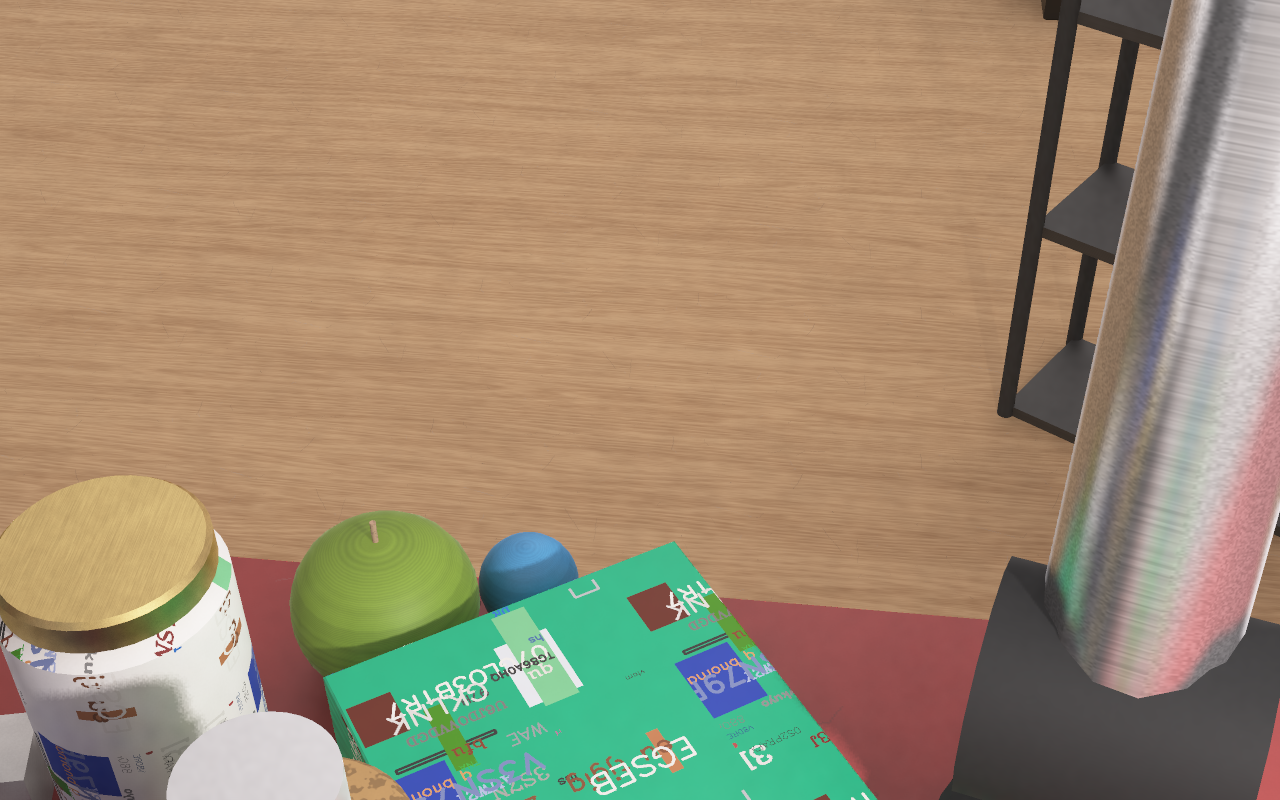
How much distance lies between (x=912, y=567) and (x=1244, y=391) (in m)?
1.43

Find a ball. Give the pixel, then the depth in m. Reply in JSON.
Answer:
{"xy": [523, 569], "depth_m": 0.687}

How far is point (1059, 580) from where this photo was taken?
20.00 inches

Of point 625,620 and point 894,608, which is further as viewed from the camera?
point 894,608

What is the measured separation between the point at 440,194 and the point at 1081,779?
206.4 cm

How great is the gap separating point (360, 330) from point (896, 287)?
73.2 centimetres

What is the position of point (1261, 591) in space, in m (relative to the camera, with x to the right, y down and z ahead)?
(0.684, 0.211, 1.824)

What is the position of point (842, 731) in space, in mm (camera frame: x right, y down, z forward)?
(82, 134, 670)

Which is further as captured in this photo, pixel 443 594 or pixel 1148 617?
pixel 443 594

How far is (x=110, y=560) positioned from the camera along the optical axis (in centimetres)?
57.0

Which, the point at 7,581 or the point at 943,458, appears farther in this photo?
the point at 943,458

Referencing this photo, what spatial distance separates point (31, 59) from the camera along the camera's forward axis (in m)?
2.83

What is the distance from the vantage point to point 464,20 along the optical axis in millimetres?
2913

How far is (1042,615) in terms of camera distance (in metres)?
0.52

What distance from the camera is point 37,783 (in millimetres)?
634

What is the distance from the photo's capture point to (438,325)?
2.23 m

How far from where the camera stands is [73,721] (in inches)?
22.59

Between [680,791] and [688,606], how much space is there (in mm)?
88
